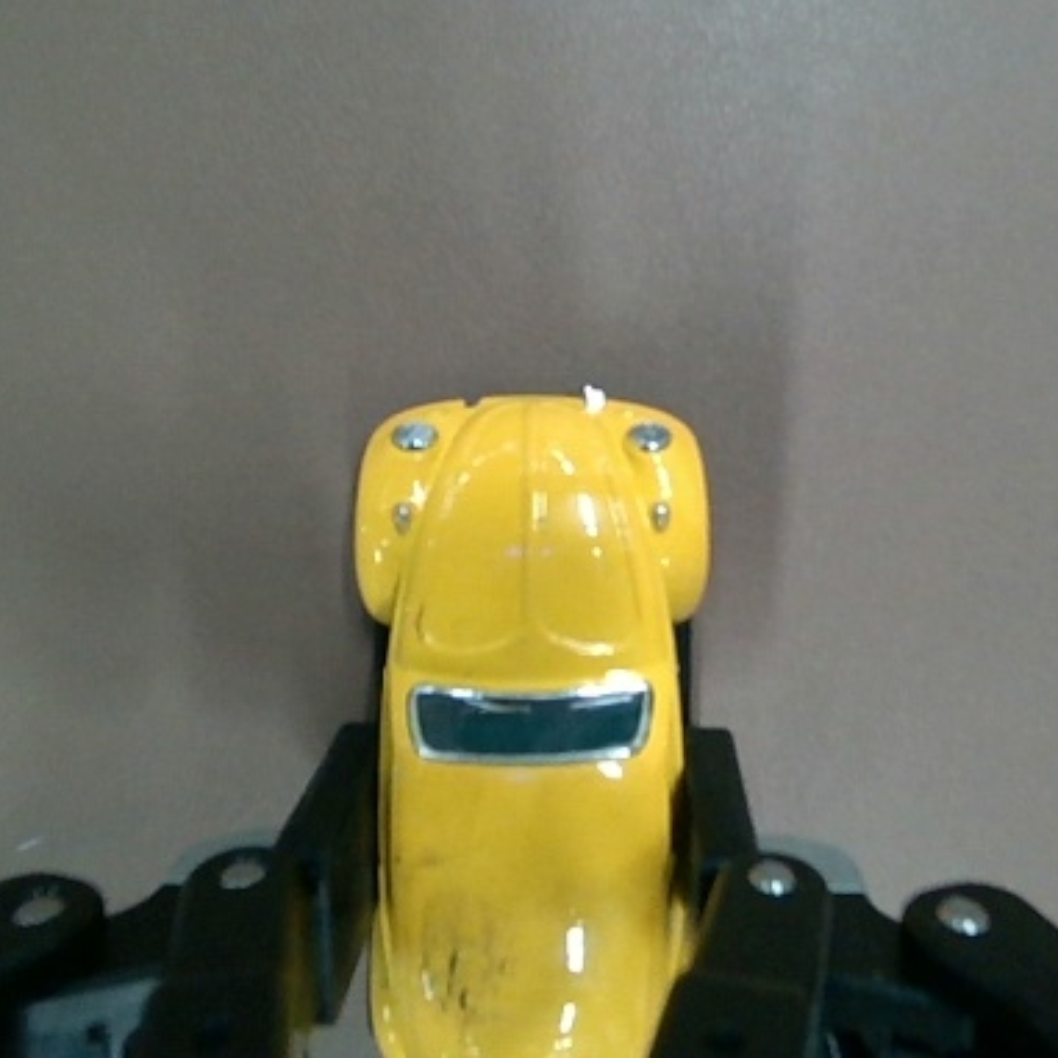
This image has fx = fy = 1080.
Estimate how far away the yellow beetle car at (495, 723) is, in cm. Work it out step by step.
True size ≈ 3.5 cm
Endpoints: (381, 723), (681, 723)
Size in pixels = 681 - 381 = 300 px
Distance = focal length * true size / size in pixels = 1080 * 3.5 / 300 = 12.6 cm
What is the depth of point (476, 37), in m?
0.150
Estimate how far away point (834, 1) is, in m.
0.154
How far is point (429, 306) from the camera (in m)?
0.153
